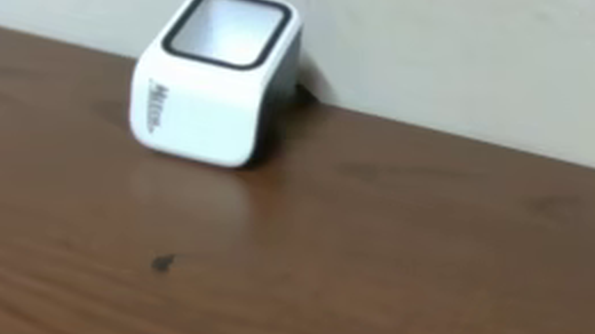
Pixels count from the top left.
Now determine: pixel (x=435, y=241) or pixel (x=538, y=30), which is farther from the camera?
pixel (x=538, y=30)
What's the camera's distance to pixel (x=296, y=179) (mm)? No need to be exact. Don't use digits.
five hundred twelve millimetres
How far is pixel (x=504, y=200) from me, looking through this camera (mm)? No need to be exact. Don't use digits.
five hundred thirteen millimetres
How much more distant from the viewpoint is pixel (x=488, y=138) than pixel (x=122, y=211) (mm)? No need to be exact. Don't use digits.
one hundred forty-one millimetres
Estimate how far pixel (x=504, y=200) lies from pixel (x=122, y=211) in the physical scene. Give it in mm. No need to be exact. Don't use digits.
two hundred fifty-three millimetres
